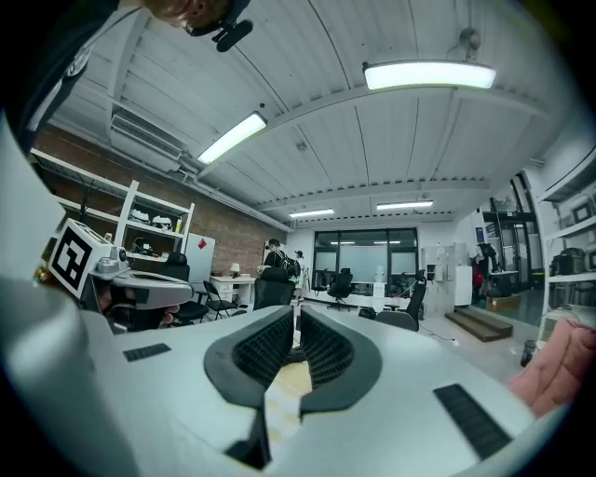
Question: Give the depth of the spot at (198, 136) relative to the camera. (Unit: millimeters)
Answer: 1677 millimeters.

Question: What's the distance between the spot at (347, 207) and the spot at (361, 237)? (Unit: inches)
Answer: 55.1 inches.

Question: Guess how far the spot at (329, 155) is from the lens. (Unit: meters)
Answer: 2.074 meters.

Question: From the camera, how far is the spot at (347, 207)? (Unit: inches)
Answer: 155.2 inches.

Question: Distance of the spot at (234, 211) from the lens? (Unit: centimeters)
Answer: 370.5 centimeters.

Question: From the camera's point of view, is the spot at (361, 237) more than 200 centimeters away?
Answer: Yes.

